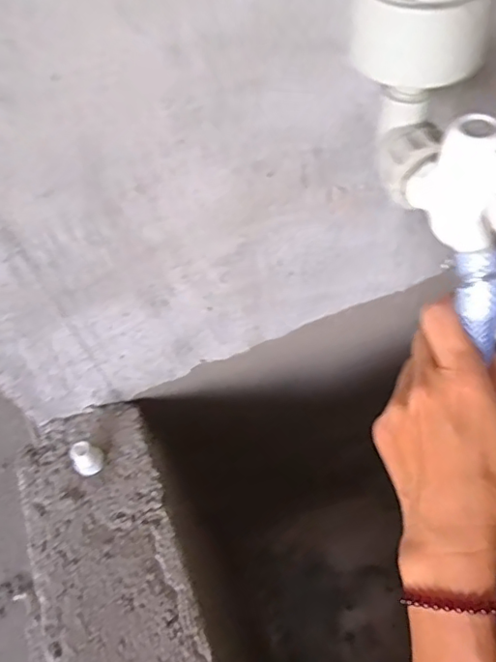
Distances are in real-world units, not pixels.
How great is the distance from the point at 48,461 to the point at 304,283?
0.897 feet

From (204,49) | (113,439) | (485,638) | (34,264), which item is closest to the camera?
(485,638)

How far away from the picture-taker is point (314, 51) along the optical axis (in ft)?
1.158

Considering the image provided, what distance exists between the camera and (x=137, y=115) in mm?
351

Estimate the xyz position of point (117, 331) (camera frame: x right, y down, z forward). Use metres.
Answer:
(-0.103, 0.003, 0.464)

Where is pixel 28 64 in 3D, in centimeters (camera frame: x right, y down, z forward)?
(-10.8, -13.1, 31.6)

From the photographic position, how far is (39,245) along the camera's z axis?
38.9 centimetres

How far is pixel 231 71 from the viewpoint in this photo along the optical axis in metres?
0.348

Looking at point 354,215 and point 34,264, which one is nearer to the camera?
point 34,264

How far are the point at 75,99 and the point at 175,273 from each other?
0.140 m

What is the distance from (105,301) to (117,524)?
18.1 cm

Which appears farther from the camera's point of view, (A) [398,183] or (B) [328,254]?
(B) [328,254]

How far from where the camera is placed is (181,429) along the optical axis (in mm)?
696

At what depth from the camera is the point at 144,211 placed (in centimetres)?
39.4

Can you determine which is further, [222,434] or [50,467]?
[222,434]

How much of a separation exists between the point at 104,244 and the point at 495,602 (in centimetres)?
32.7

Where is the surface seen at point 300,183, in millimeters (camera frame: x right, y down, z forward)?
(39, -104, 420)

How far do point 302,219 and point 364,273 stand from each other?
0.104 m

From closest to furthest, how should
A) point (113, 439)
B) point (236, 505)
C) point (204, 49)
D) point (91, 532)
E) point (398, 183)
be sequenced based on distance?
point (398, 183) < point (204, 49) < point (91, 532) < point (113, 439) < point (236, 505)

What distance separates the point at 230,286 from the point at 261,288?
0.090ft

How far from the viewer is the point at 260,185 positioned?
409mm

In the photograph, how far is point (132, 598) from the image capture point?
41.4 centimetres

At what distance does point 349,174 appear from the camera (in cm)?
42.4
